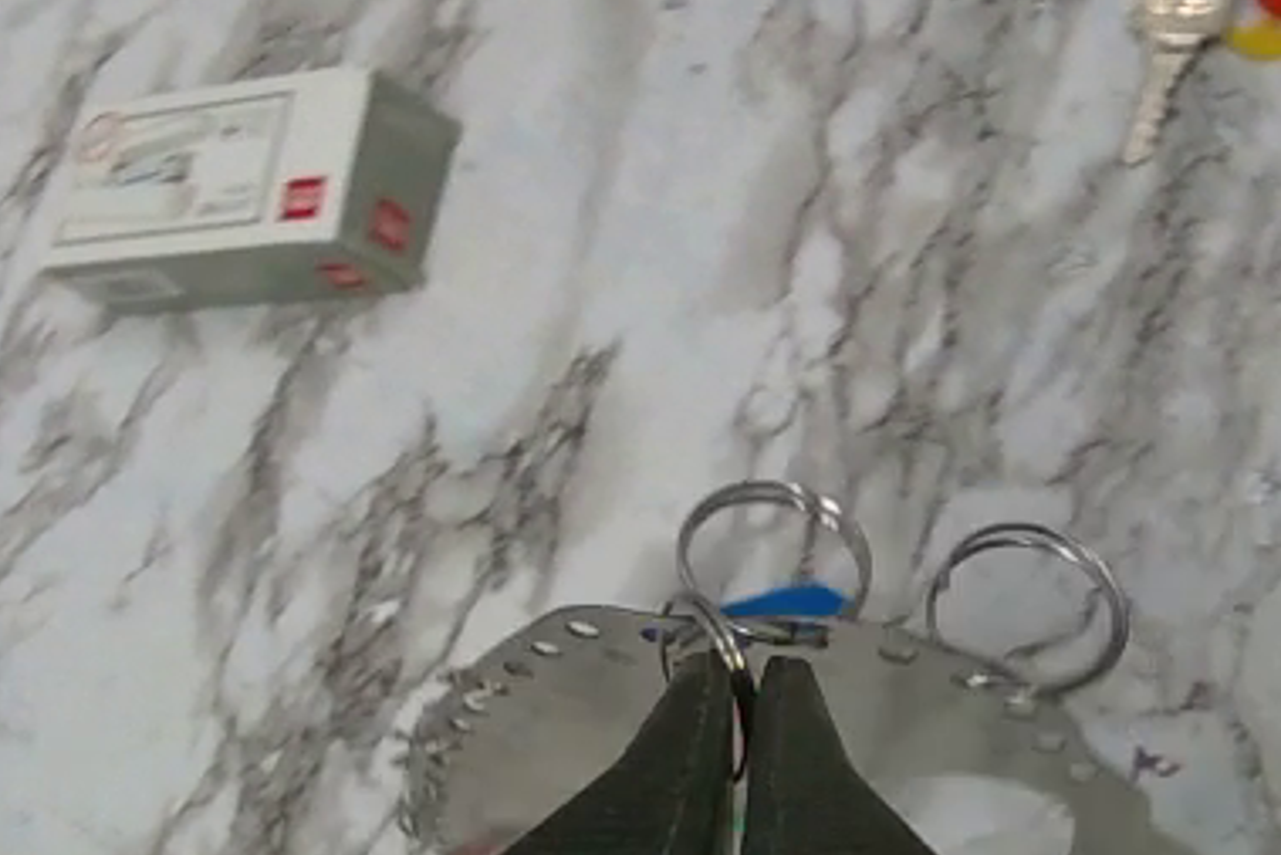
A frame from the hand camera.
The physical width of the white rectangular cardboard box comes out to 6 cm.
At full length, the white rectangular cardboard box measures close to 12 cm.
